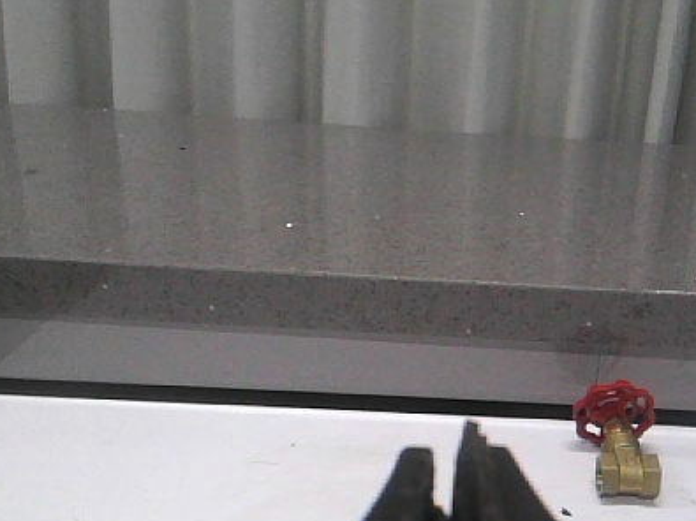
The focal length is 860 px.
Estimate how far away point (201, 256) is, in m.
0.574
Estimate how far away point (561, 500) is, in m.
0.494
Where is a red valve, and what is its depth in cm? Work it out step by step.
Location: (621, 398)
Opposite edges: (574, 416), (653, 405)
Size in pixels = √((653 − 574)² + (416 − 405)²) = 80 px
True size ≈ 4.9 cm
Depth = focal length × true size / size in pixels = 860 × 4.9 / 80 = 52.7 cm
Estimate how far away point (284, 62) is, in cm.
113.3
